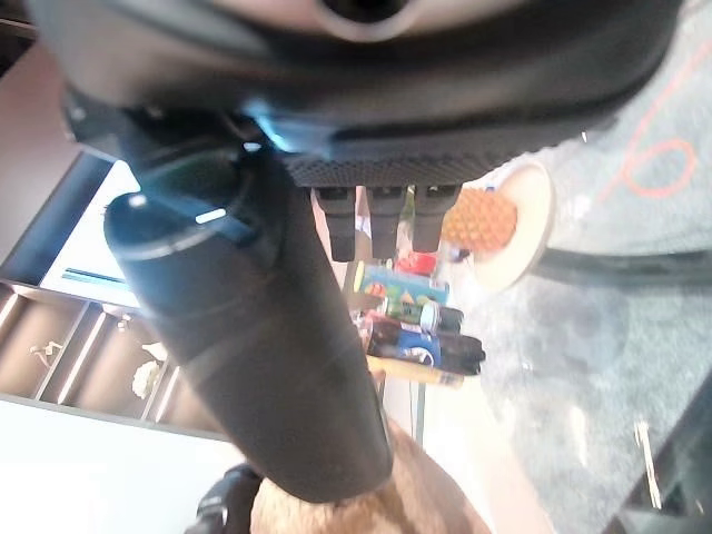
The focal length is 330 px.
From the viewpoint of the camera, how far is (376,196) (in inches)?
4.16

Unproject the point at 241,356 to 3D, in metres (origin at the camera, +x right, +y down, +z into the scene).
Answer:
(-0.021, 0.014, 0.062)

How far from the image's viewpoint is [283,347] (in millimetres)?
62

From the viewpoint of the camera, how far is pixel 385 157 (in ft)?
0.212

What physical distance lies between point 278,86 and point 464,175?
45 millimetres

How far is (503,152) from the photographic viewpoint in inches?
2.38

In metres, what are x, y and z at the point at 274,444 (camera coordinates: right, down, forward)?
(-0.019, 0.038, 0.075)

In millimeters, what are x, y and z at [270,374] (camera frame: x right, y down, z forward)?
(-16, 19, 64)

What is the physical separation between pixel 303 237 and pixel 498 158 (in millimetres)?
40

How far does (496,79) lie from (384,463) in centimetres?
9.9

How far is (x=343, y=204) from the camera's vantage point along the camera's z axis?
11.6 centimetres

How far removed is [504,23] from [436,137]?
0.69 inches

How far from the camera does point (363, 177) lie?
7.7cm

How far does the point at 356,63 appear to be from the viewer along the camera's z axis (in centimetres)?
4.5

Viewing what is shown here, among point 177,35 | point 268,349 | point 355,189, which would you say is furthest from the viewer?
point 355,189

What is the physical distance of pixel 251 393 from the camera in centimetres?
6.6

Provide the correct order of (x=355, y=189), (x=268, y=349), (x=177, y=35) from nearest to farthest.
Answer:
(x=177, y=35) < (x=268, y=349) < (x=355, y=189)

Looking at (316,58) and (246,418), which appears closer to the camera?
(316,58)

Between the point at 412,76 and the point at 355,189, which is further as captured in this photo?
the point at 355,189

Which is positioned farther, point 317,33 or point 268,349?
point 268,349

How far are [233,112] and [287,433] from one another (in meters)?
0.064

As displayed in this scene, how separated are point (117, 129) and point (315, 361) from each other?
5.0 cm

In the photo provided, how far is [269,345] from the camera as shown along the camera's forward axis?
6.2 cm
